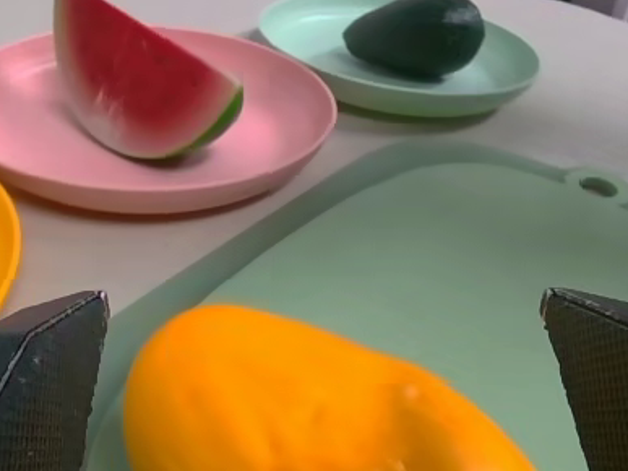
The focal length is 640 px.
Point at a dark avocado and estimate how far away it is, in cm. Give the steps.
Pixel: (416, 30)
Endpoints: (368, 64), (478, 9)
Size in pixels = sqrt((478 - 368)**2 + (64 - 9)**2) = 123 px
Real size ~ 7.6 cm
Distance from the camera = focal length * real size / size in pixels = 640 * 7.6 / 123 = 39.5 cm
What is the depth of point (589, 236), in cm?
28.8
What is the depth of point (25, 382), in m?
0.071
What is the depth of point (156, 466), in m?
0.127
